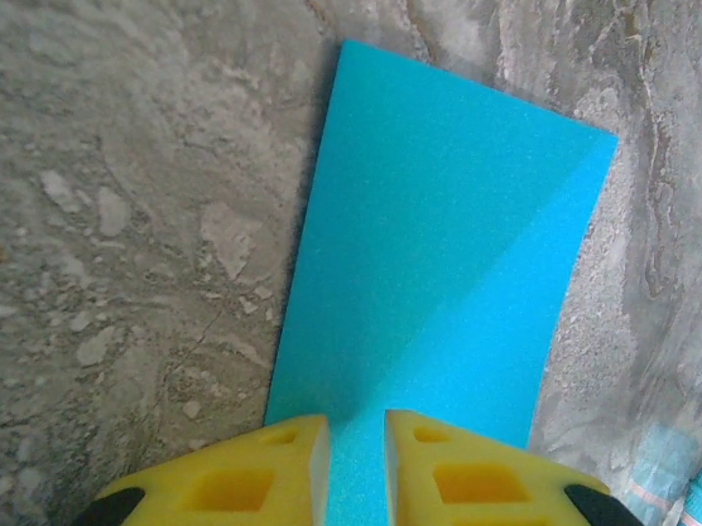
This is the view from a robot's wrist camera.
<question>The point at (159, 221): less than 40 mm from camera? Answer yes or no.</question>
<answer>no</answer>
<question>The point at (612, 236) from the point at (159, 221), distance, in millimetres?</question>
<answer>140</answer>
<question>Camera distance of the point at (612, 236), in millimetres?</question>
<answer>154</answer>
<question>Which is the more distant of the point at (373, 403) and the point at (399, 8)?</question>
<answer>point at (373, 403)</answer>
